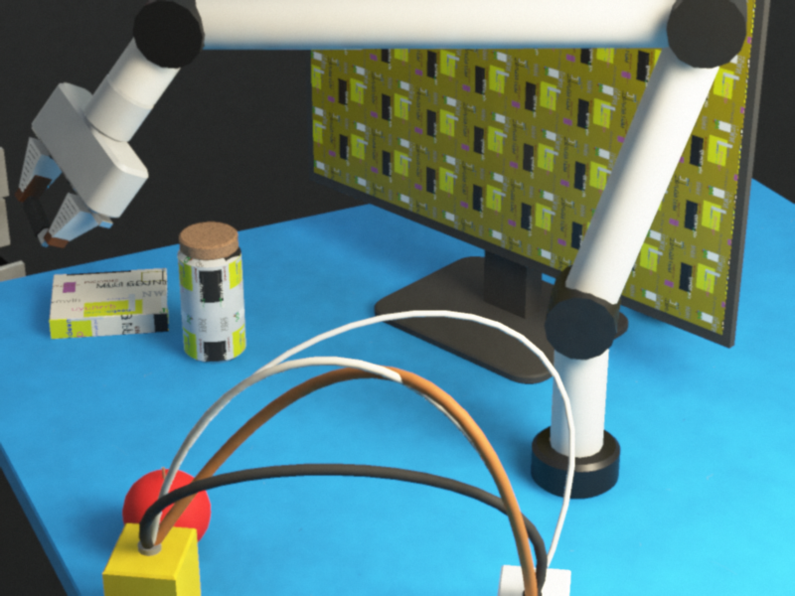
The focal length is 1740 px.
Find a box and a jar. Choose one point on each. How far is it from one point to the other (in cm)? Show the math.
Box: pixel (109, 303), depth ≈ 175.1 cm
Jar: pixel (212, 292), depth ≈ 164.5 cm
Difference across the image ≈ 11.5 cm
Depth difference = 175.1 - 164.5 = 10.6 cm
Straight-line distance = sqrt(difference across the image^2 + depth difference^2) = sqrt(11.5^2 + 10.6^2) = 15.6 cm
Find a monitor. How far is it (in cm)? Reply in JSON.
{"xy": [536, 181], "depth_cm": 165.4}
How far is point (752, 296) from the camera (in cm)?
180.7
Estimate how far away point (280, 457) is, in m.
1.545
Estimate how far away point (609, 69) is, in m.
1.544
